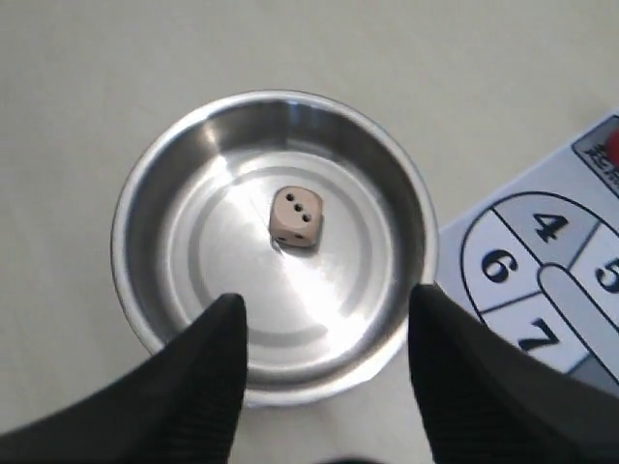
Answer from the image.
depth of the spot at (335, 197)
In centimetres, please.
31.5 cm.

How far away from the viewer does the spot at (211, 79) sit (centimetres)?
34.8 cm or so.

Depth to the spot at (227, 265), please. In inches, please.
The camera is 11.7 in from the spot at (227, 265).

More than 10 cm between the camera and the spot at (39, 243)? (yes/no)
yes

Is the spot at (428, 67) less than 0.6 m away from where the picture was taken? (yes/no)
yes

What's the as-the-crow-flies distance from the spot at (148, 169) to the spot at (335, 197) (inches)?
Looks like 4.6 in.

